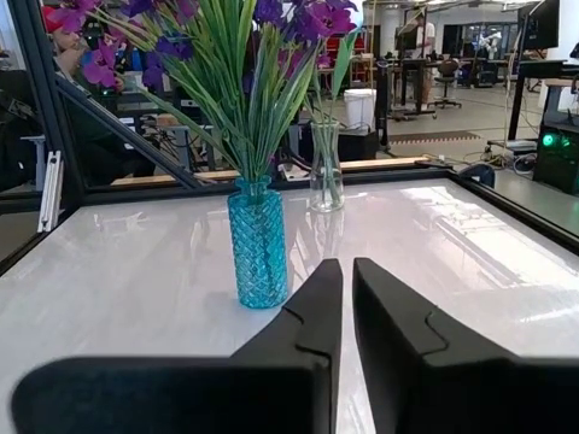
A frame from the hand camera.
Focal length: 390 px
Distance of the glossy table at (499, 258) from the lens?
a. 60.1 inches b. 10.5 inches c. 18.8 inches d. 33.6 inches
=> c. 18.8 inches
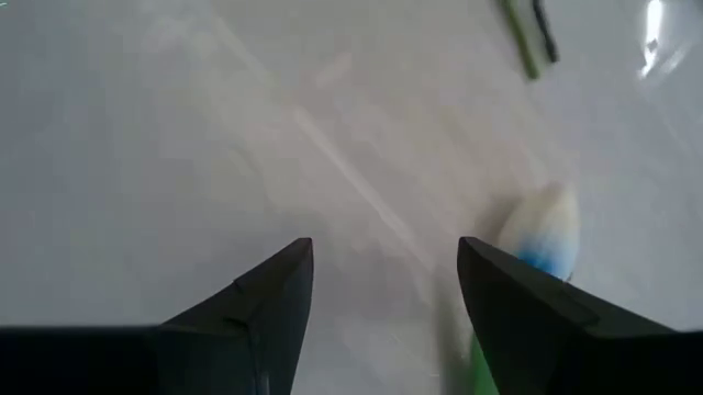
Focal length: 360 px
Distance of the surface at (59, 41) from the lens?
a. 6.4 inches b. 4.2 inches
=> a. 6.4 inches
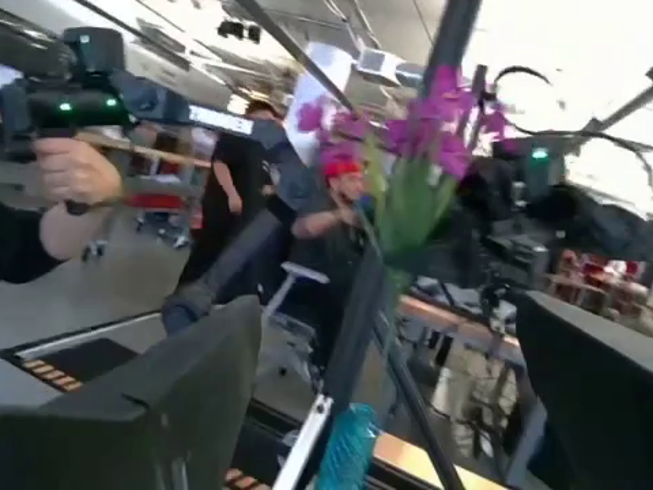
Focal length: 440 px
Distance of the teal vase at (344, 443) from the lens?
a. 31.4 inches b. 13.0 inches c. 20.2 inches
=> c. 20.2 inches
